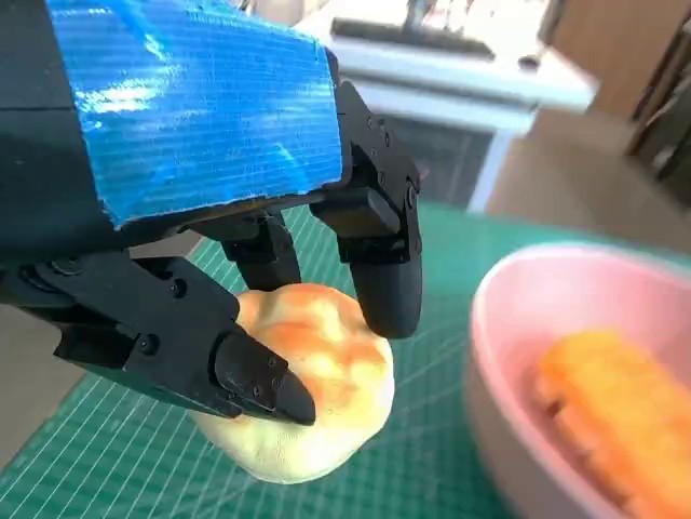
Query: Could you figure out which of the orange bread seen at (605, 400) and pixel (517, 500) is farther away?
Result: the orange bread seen at (605, 400)
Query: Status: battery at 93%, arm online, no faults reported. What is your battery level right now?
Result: My battery is at 93%.
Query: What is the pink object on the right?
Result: A bowl
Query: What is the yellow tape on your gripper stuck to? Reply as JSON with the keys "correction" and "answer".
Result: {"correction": "The tape is blue, not yellow.", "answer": "It is stuck to the black body of the gripper."}
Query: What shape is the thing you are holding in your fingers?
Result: Round, like a bun
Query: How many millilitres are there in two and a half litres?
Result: There are 2,500 millilitres in two and a half litres.
